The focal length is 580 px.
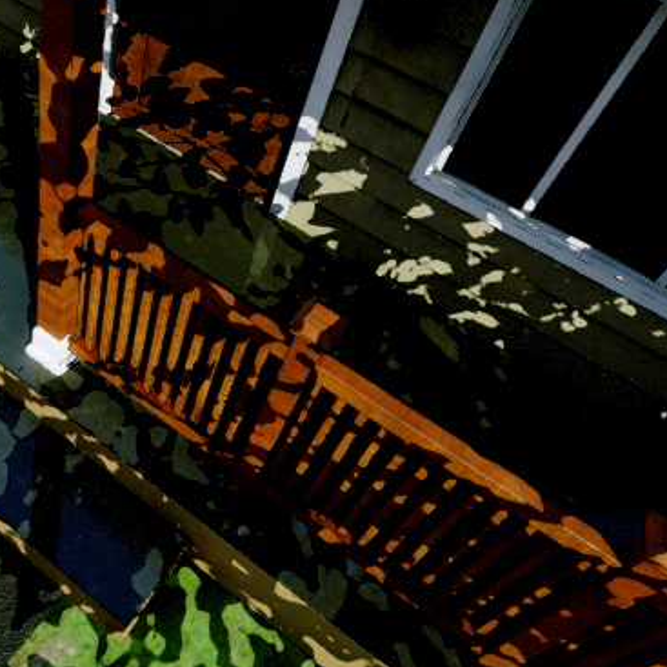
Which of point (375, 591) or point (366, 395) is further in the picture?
point (375, 591)

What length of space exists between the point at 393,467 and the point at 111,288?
1214mm

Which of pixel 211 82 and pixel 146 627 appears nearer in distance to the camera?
pixel 146 627

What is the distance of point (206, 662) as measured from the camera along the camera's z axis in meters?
2.50

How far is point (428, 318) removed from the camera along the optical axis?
3.70 metres

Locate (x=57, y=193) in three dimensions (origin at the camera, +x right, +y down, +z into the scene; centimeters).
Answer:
(-98, -49, 191)

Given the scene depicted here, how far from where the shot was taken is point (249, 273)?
135 inches

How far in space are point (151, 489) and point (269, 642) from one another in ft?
2.62

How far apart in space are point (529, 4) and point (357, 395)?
2.03 meters

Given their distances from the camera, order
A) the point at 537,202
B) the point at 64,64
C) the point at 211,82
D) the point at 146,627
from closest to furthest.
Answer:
the point at 64,64
the point at 146,627
the point at 537,202
the point at 211,82

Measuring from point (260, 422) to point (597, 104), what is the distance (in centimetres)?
214

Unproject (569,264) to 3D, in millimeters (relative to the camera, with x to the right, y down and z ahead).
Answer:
(1247, -397, 3258)

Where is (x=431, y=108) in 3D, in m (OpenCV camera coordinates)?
(0.52, -1.22, 3.04)

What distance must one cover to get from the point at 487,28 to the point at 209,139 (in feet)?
6.45

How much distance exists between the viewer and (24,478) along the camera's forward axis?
8.04 ft

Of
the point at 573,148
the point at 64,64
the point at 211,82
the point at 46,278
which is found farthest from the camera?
the point at 211,82

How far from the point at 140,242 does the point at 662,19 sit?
7.75 ft

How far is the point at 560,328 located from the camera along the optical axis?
352 cm

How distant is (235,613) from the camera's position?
264 centimetres

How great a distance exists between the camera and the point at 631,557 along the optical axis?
181 centimetres

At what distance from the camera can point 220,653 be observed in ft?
8.32

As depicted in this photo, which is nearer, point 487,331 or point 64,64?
point 64,64

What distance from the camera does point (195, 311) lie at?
3.09 metres
